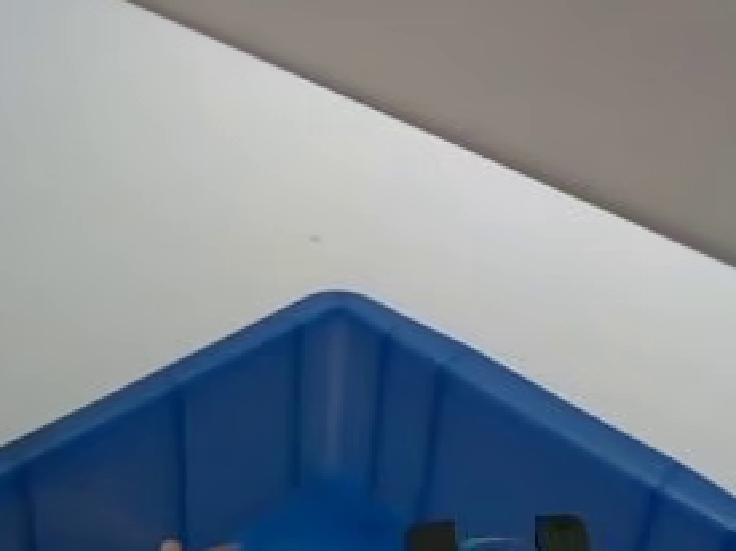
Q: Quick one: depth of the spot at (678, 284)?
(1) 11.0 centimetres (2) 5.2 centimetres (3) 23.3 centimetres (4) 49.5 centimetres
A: 4
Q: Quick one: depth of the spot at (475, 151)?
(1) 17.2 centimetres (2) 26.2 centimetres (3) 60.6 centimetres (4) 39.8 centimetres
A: 3
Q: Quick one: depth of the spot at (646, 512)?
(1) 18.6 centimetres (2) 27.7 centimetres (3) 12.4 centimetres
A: 2
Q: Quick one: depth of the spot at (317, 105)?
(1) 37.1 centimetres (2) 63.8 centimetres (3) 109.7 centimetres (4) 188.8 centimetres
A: 2
